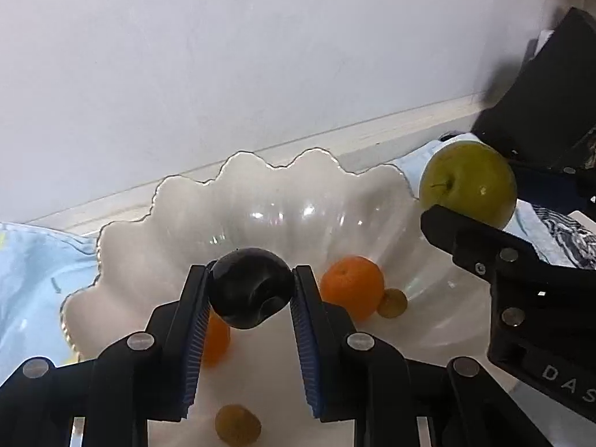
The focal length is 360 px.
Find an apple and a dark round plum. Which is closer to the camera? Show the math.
Apple: pixel (469, 184), depth ≈ 12.9 cm
Dark round plum: pixel (251, 296), depth ≈ 10.6 cm
Compare the depths: 10.6 < 12.9
Answer: dark round plum
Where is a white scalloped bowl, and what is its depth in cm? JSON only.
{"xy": [139, 255], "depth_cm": 24.0}
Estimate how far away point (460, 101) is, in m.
0.398
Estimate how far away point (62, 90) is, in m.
0.201
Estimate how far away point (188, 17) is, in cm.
21.0
